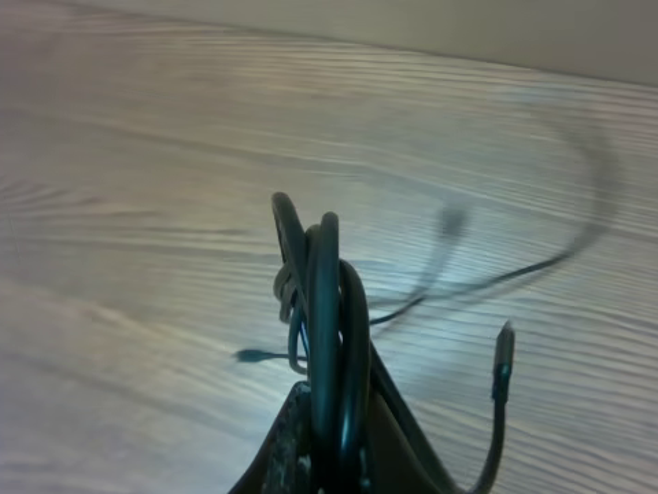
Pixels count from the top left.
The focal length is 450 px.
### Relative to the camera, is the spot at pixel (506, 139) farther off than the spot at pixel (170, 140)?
Nope.

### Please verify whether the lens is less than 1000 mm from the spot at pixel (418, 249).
Yep.

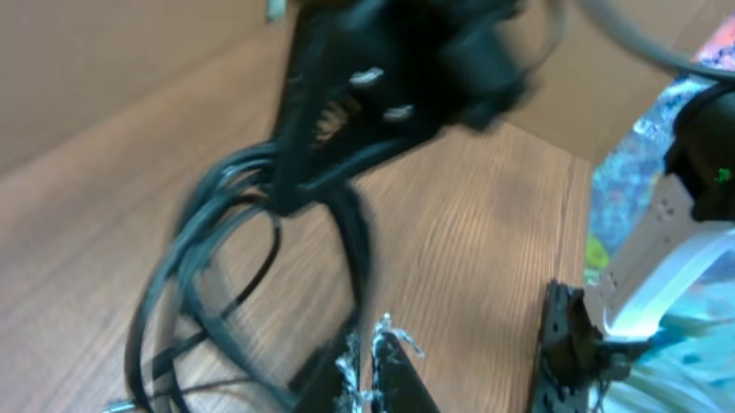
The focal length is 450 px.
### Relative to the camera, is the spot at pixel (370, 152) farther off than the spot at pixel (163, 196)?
Nope.

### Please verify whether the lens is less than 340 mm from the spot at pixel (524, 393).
Nope.

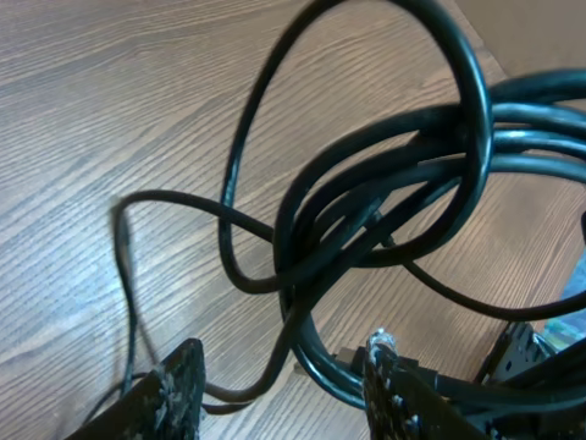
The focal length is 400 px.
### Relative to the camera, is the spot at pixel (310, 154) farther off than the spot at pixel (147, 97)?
Yep.

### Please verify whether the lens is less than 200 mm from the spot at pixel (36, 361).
Nope.

